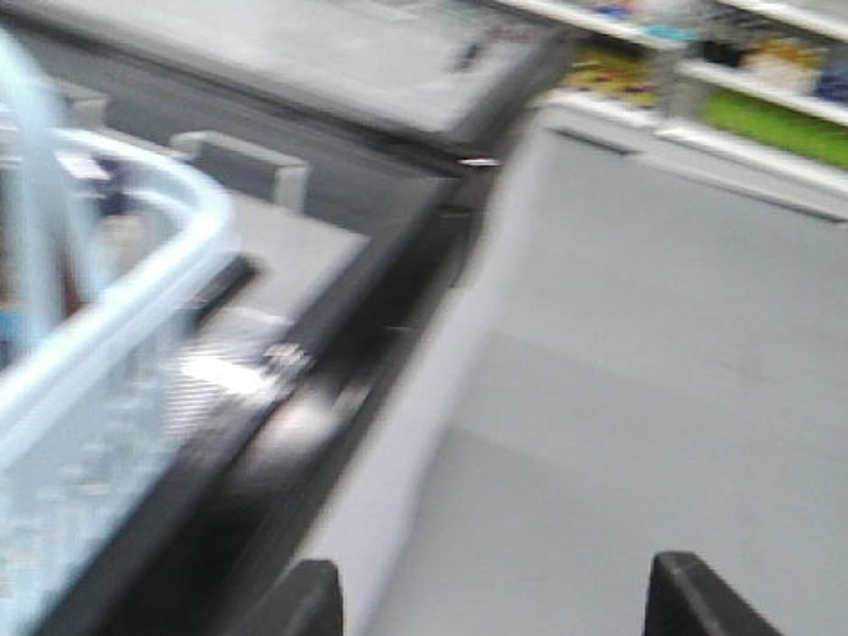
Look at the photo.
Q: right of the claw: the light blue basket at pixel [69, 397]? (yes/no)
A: no
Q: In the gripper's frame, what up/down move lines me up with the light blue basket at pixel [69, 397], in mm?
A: down 45
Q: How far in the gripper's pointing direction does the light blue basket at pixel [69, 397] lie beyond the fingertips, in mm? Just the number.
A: 191
